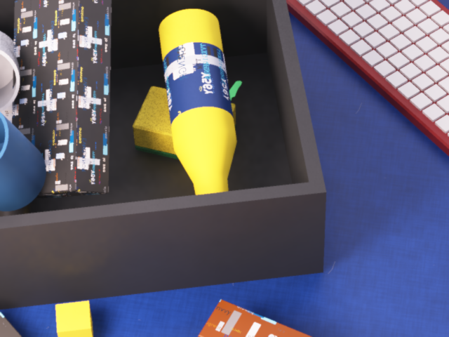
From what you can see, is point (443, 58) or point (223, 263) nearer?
point (223, 263)

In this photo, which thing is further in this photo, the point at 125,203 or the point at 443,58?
the point at 443,58

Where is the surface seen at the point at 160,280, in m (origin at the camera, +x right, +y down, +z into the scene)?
(-0.059, 0.103, 1.362)

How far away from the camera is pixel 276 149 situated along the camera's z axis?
4.848 ft

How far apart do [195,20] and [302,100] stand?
0.495 ft

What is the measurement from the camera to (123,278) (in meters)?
1.353

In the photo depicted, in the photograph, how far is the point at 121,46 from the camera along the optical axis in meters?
1.530

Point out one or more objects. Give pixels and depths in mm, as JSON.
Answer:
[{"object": "box", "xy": [65, 90], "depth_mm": 1340}, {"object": "cube", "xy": [74, 319], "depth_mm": 1322}]

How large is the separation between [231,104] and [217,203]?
20.4 cm

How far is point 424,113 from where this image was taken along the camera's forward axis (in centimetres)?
148.6

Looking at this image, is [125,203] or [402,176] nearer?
[125,203]

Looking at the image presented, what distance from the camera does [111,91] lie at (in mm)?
1534

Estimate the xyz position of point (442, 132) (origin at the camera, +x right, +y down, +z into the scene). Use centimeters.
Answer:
(21.6, -3.6, 147.1)

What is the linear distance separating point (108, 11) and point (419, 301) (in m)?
0.390

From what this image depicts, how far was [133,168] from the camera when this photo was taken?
4.814ft

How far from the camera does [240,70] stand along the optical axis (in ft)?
5.077

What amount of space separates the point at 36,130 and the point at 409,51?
41.4 cm

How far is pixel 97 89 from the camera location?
134.7 centimetres
